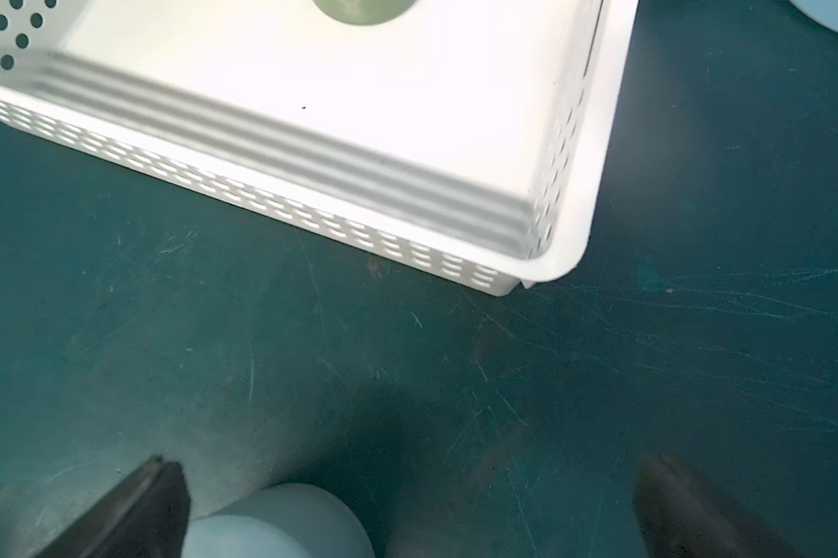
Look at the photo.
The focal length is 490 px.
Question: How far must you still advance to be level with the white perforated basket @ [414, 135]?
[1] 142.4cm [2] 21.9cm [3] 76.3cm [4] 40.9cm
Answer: 2

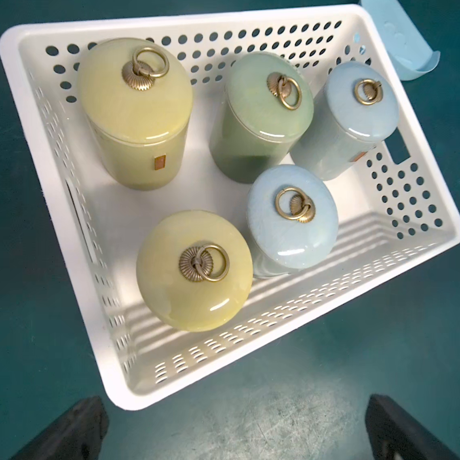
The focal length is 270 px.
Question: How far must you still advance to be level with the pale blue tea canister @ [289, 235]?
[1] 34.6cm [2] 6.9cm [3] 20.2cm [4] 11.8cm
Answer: 4

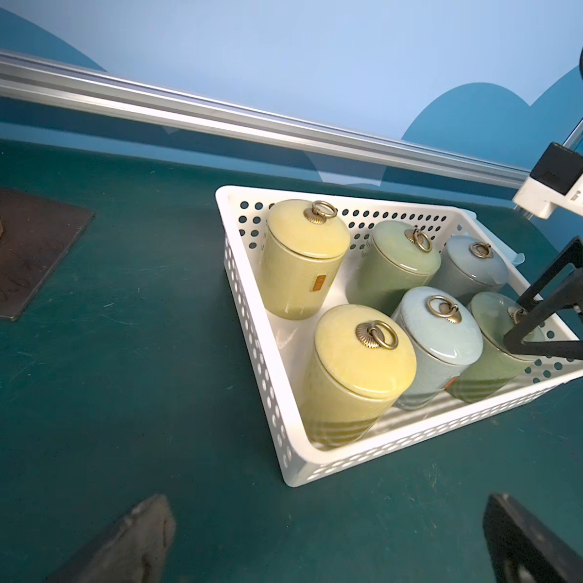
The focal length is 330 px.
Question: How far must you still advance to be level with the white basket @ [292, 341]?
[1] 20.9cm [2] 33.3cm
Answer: 1

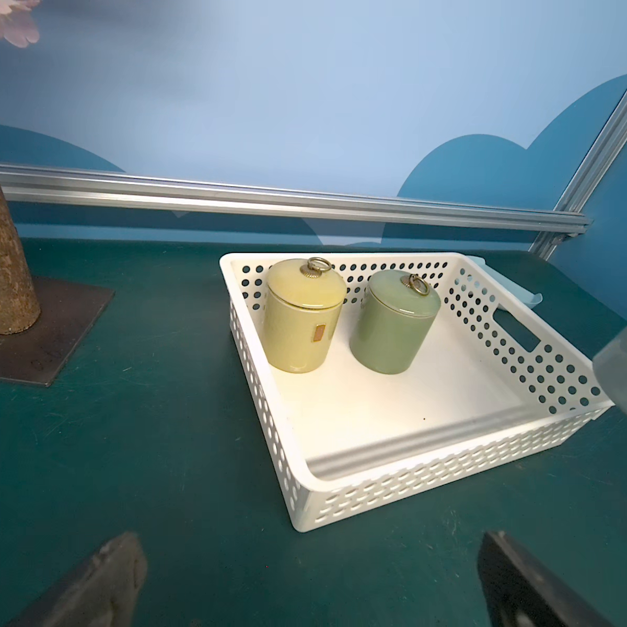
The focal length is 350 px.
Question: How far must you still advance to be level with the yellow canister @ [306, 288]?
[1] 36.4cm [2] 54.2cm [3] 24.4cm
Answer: 3

